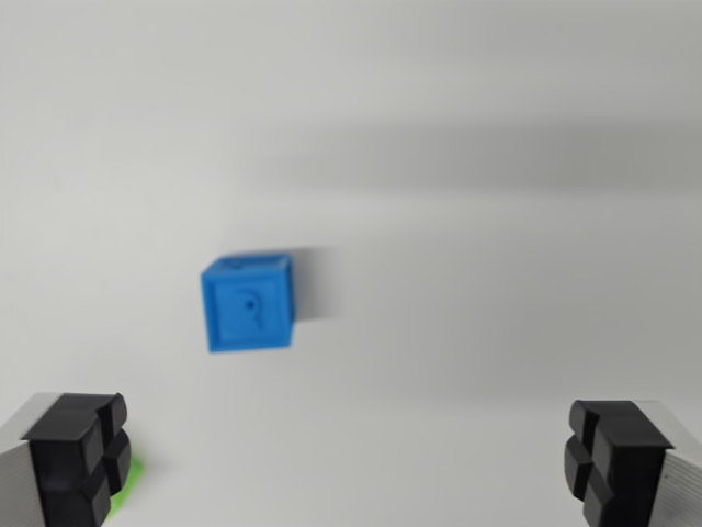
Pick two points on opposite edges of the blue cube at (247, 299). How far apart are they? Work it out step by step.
Real span ≈ 6.6 cm
Endpoints: (245, 256), (251, 348)
Apparent span = √((251 - 245)² + (348 - 256)²) = 92 px
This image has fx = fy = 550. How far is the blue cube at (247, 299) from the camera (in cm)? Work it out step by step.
Depth = focal length × real span / apparent span = 550 × 6.6 / 92 = 39.5 cm
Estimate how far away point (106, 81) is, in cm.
37.4
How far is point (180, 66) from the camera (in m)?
0.37
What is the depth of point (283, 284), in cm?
35.9
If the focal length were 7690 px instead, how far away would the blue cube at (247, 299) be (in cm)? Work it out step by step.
Depth = focal length × real span / apparent span = 7690 × 6.6 / 92 = 551.7 cm
